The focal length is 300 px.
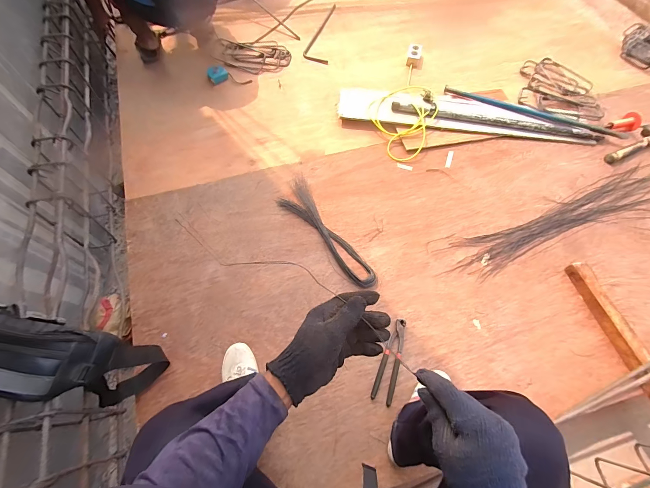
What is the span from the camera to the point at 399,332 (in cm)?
84.5

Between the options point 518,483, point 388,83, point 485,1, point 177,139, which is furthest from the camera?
point 485,1

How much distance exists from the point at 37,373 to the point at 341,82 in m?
1.438

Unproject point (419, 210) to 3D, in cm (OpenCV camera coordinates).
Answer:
(33.3, -11.8, 105.3)

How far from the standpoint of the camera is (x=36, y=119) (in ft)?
3.013

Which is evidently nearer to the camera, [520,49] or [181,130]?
[181,130]

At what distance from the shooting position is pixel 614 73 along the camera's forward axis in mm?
1528

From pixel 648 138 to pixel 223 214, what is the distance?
5.864 ft

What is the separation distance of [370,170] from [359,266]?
0.404 metres

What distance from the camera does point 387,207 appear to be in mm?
1049

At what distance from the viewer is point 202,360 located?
82.5cm

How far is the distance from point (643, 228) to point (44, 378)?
176.6cm

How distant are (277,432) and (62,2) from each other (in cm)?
188.4

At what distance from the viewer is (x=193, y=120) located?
1.244 metres

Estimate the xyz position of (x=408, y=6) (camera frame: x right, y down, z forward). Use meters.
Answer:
(0.494, -1.400, 1.759)

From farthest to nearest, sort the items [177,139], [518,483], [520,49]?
[520,49], [177,139], [518,483]

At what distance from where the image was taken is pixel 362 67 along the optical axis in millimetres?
1459

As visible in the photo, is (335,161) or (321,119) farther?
(321,119)

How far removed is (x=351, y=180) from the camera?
3.631 feet

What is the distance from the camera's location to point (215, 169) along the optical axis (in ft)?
3.645

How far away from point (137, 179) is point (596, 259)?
1.633 meters

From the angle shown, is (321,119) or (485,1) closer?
(321,119)

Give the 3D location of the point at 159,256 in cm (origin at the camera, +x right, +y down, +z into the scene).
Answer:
(-53.8, 3.9, 96.8)
